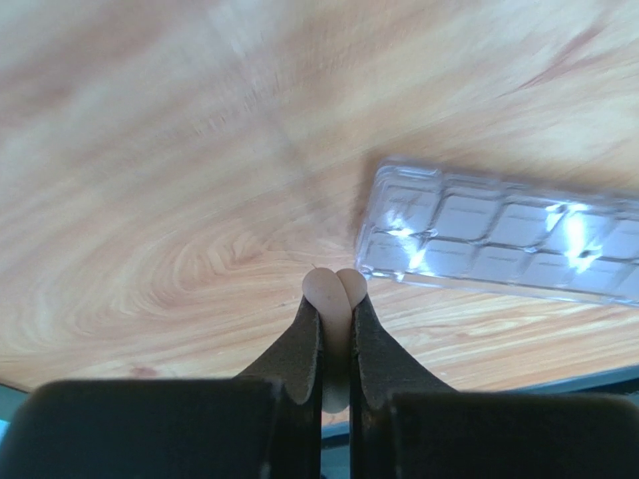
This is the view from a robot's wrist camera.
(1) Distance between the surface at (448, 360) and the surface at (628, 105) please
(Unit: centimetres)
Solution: About 15.9 centimetres.
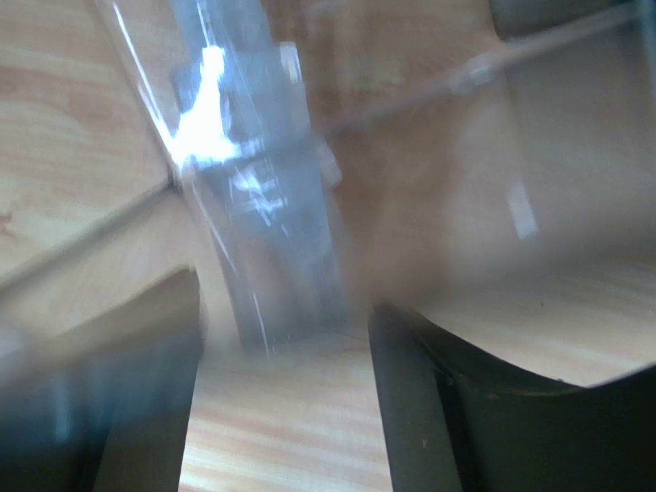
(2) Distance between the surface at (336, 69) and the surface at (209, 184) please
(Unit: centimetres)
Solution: About 6.5 centimetres.
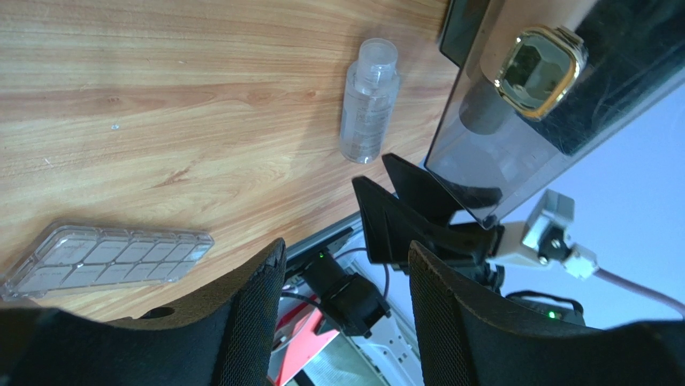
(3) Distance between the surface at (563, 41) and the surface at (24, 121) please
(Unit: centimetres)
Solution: About 22.3 centimetres.
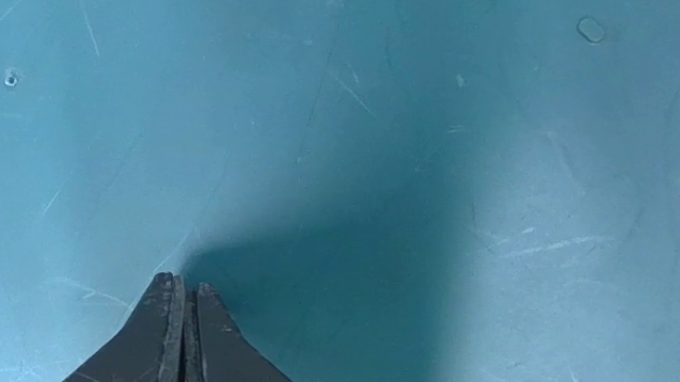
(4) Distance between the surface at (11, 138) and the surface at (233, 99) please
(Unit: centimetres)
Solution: About 5.4 centimetres.
